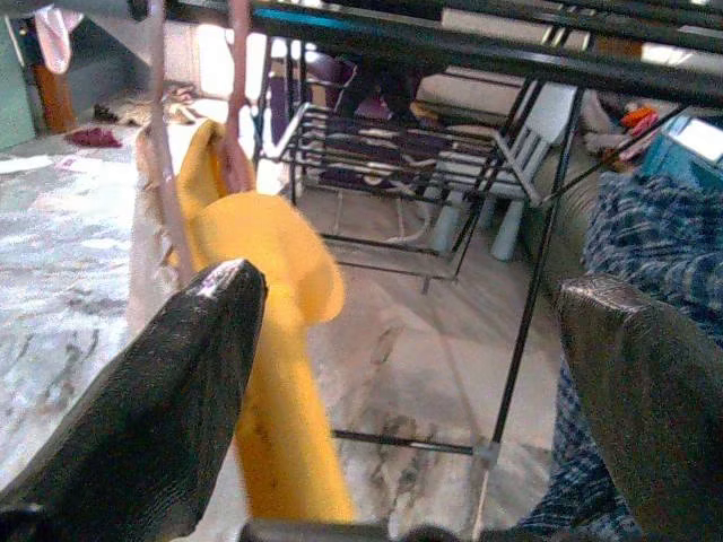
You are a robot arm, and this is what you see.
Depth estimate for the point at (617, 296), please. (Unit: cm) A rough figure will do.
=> I'd say 8 centimetres.
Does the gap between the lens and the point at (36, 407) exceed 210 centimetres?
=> No.
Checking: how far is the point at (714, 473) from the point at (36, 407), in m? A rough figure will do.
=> Straight line: 1.11 metres.
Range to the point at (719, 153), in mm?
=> 888 millimetres, roughly.
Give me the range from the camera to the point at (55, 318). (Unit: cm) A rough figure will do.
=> Its depth is about 108 centimetres.
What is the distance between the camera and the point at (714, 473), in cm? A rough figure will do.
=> Estimated at 6 centimetres.
